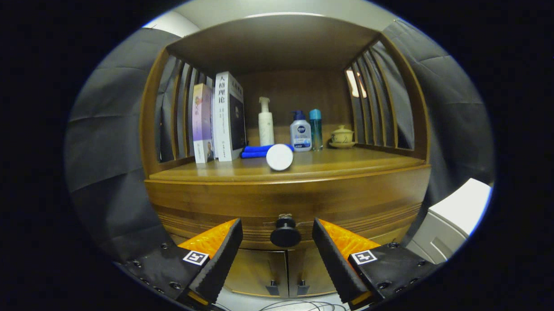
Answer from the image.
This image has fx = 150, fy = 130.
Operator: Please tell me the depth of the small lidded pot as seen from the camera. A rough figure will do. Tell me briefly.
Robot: It's roughly 43 cm from the lens.
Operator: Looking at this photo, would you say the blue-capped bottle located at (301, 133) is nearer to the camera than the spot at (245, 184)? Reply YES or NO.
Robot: NO
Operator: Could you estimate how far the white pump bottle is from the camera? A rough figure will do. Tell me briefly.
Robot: It's 43 cm away.
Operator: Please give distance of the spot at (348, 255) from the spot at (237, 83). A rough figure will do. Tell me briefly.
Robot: It's about 51 cm.
